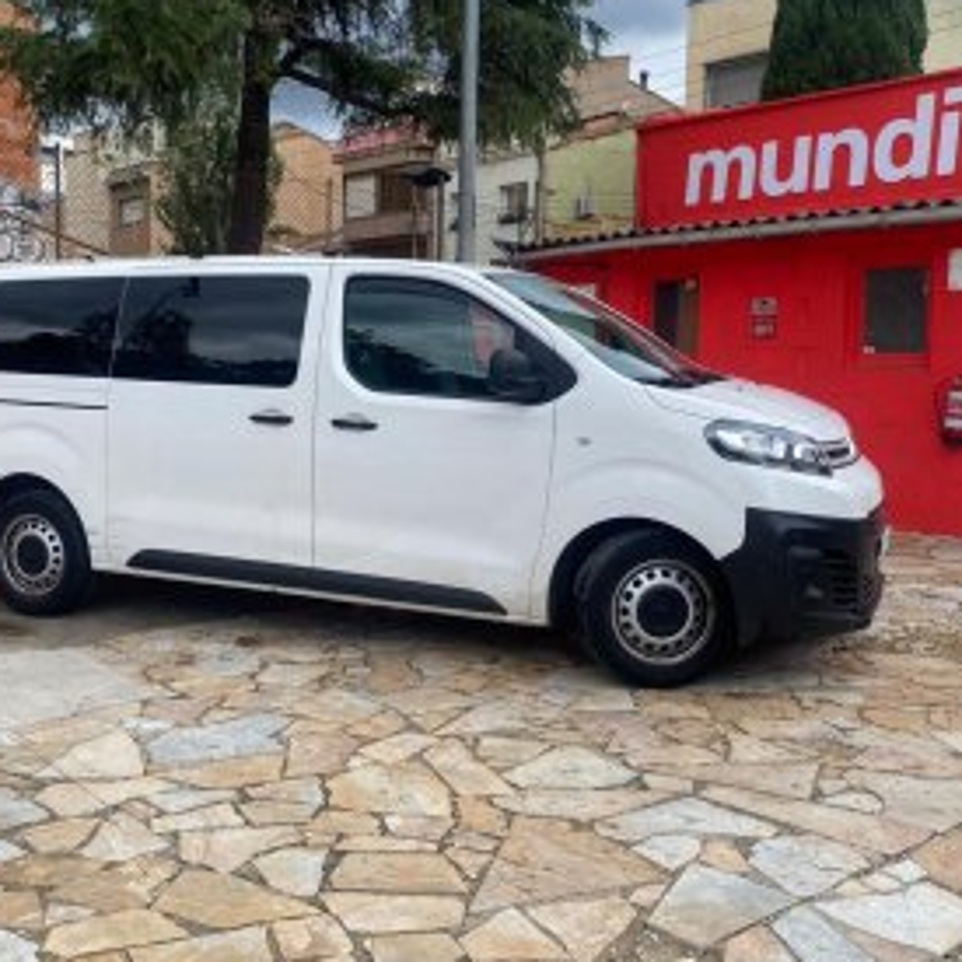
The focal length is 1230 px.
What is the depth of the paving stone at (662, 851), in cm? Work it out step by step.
Edge pixels: (633, 849), (699, 849)
Actual size ≈ 20.6 cm
Size in pixels = 699 - 633 = 66 px
Depth = focal length · actual size / size in pixels = 1230 · 20.6 / 66 = 383.9 cm
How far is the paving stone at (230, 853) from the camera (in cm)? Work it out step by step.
Edge pixels: (179, 845), (297, 837)
Actual size ≈ 37.4 cm
Size in pixels = √((297 - 179)² + (845 - 837)²) = 118 px
Depth = focal length · actual size / size in pixels = 1230 · 37.4 / 118 = 389.8 cm
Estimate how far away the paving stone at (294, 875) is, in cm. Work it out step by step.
Edge pixels: (255, 862), (324, 862)
Actual size ≈ 20.9 cm
Size in pixels = 324 - 255 = 69 px
Depth = focal length · actual size / size in pixels = 1230 · 20.9 / 69 = 372.6 cm
